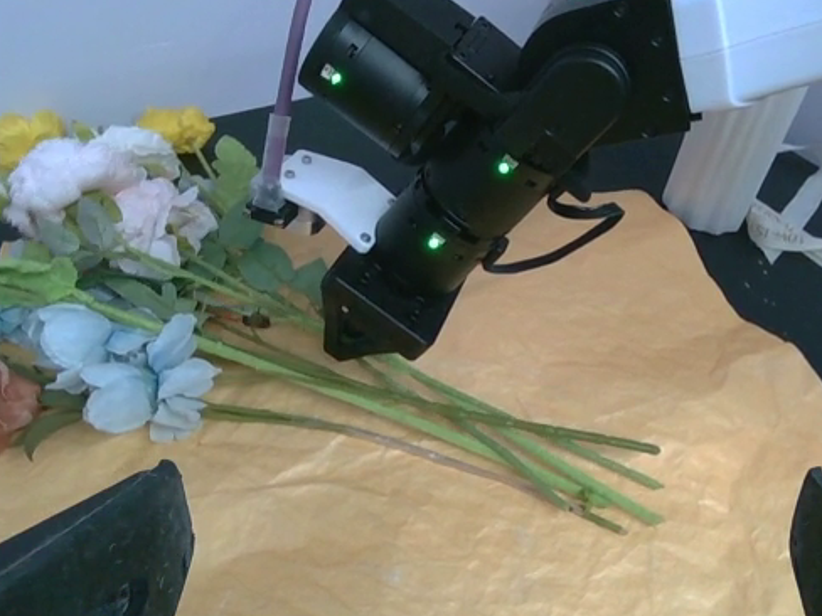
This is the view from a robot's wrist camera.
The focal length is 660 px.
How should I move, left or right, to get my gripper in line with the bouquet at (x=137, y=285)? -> left
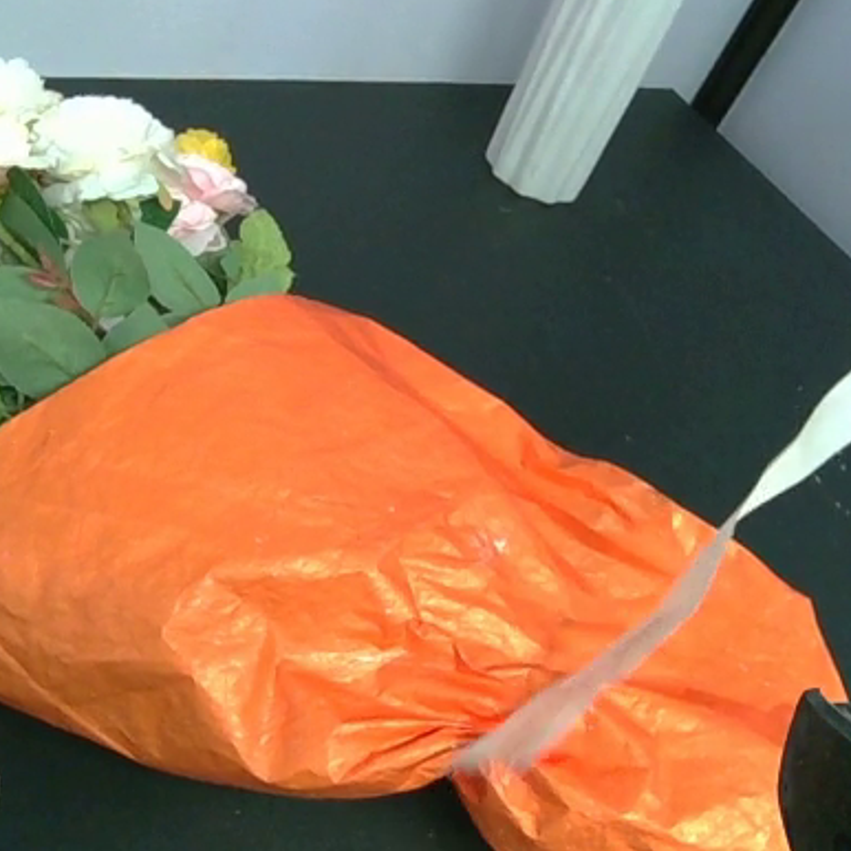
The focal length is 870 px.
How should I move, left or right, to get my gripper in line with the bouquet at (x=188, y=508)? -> left
